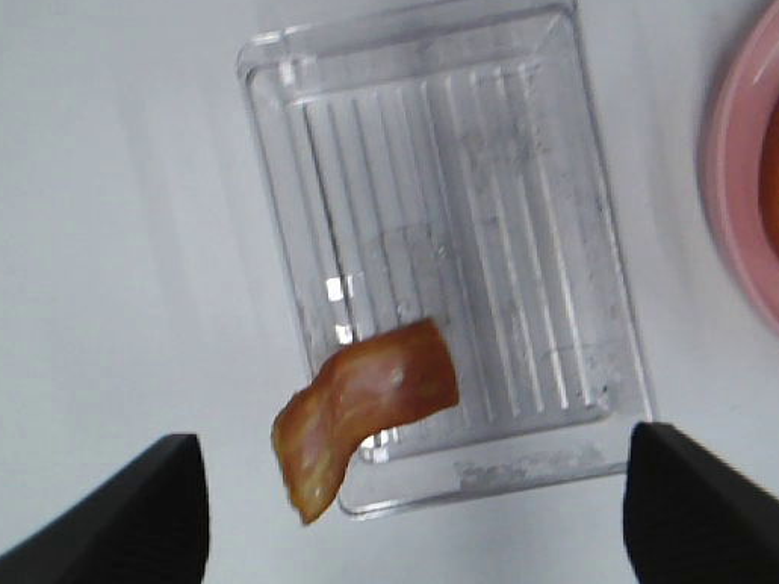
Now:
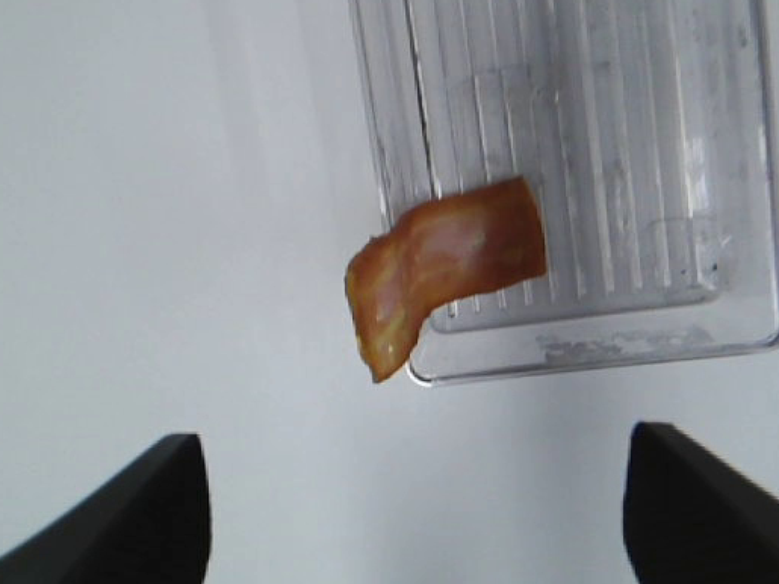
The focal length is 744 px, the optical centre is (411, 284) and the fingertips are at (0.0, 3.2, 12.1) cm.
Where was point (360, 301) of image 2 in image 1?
[286, 453]
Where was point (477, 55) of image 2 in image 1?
[383, 216]
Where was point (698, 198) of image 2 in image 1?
[583, 330]
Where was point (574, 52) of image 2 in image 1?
[466, 211]
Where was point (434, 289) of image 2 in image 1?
[360, 424]
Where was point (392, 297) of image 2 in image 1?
[317, 442]
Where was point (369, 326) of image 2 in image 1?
[296, 474]
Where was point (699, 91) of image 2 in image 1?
[574, 240]
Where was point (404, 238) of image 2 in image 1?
[327, 385]
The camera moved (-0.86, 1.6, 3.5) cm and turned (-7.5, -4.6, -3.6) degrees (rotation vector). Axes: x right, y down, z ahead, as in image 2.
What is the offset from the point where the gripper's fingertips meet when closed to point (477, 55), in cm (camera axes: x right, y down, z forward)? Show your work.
Same point in image 1: (383, 216)
Lens distortion: small
With the camera's turn undone = (383, 216) rotated by (7.5, 4.6, 3.6) degrees = (450, 116)
Parallax in y = 116 - 55 = 61 px
Pixels from centre = 116 - 284 = -168 px
Depth = (focal length × move down - pixels from centre × move ahead) / parallax = (744 × 1.6 - (-168) × 3.5) / 61 = (1190.4 - (-588)) / 61 = 1778.4 / 61 = 29.2 cm
Right of the camera = (x - centre x) × depth / focal length = (477 - 411) × 29.2 / 744 = 2.6 cm
Down from the camera = (y - centre y) × depth / focal length = (55 - 284) × 29.2 / 744 = -9.0 cm
Offset = (right, down, depth) - fingertips = (2.6, -9.0, 29.2) - (0.0, 3.2, 12.1) = (2.6, -12.2, 17.1) cm
Between the fingers? no
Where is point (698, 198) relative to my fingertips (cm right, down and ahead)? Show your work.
Same point in image 1: (583, 330)
Lens distortion: small
With the camera's turn undone = (583, 330) rotated by (7.5, 4.6, 3.6) degrees = (647, 245)
Parallax in x = 647 - 698 = -51 px
Pixels from centre = 647 - 411 = 236 px
Depth = (focal length × move right - pixels from centre × move ahead) / parallax = (744 × (-0.86) - 236 × 3.5) / (-51) = (-639.84 - 826) / (-51) = -1465.84 / (-51) = 28.7 cm
Right of the camera = (x - centre x) × depth / focal length = (698 - 411) × 28.7 / 744 = 11.1 cm
Down from the camera = (y - centre y) × depth / focal length = (198 - 284) × 28.7 / 744 = -3.3 cm
Offset = (right, down, depth) - fingertips = (11.1, -3.3, 28.7) - (0.0, 3.2, 12.1) = (11.1, -6.5, 16.6) cm
Between the fingers? no
